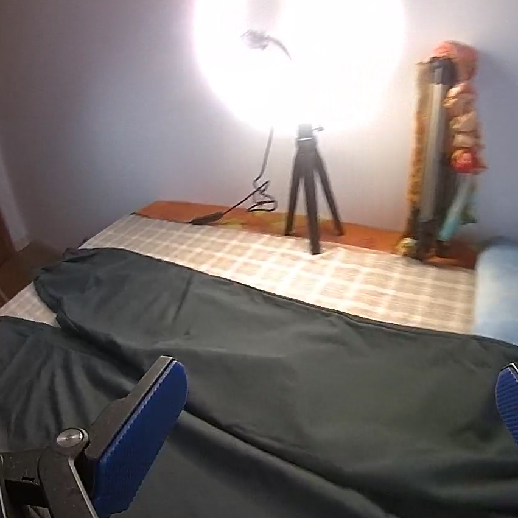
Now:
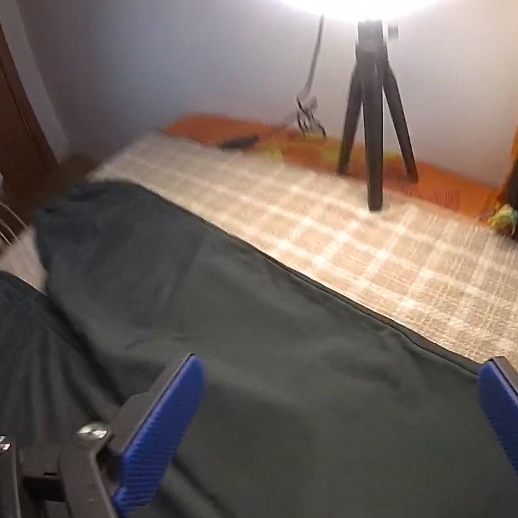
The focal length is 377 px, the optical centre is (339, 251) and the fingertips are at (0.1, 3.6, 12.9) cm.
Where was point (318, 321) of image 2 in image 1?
[286, 318]
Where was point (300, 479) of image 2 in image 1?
[290, 403]
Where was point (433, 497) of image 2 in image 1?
[386, 404]
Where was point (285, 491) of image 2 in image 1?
[281, 411]
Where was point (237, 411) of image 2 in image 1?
[239, 370]
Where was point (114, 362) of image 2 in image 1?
[142, 356]
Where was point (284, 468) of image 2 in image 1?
[278, 398]
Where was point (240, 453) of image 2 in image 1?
[245, 394]
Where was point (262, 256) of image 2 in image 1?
[240, 285]
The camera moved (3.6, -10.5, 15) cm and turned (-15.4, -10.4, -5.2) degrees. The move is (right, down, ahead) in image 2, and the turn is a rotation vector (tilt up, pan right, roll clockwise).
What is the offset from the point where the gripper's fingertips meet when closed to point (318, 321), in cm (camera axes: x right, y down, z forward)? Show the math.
Same point in image 1: (286, 318)
Lens distortion: small
Without the rotation = (286, 318) rotated by (15.4, 10.4, 5.2) degrees = (354, 214)
Parallax in y = 214 - 321 = -107 px
Pixels from centre = 214 - 251 = -37 px
Depth = (focal length * move down - pixels from centre * move ahead) / parallax = (377 * (-10.5) - (-37) * 15) / (-107) = (-3958.5 - (-555)) / (-107) = -3403.5 / (-107) = 31.8 cm
Right of the camera = (x - centre x) * depth / focal length = (318 - 339) * 31.8 / 377 = -1.8 cm
Down from the camera = (y - centre y) * depth / focal length = (321 - 251) * 31.8 / 377 = 5.9 cm
From the fingertips = (right, down, depth) - fingertips = (-1.8, 5.9, 31.8) - (0.1, 3.6, 12.9) = (-1.9, 2.3, 18.9) cm
Between the fingers? no
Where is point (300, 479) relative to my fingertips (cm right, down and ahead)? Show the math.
Same point in image 1: (290, 403)
Lens distortion: too large to triangulate
Depth: about 21.6 cm
Right of the camera: about -2.6 cm
Down from the camera: about 15.1 cm
From the fingertips = (right, down, depth) - fingertips = (-2.6, 15.1, 21.6) - (0.1, 3.6, 12.9) = (-2.7, 11.5, 8.7) cm
Between the fingers? no
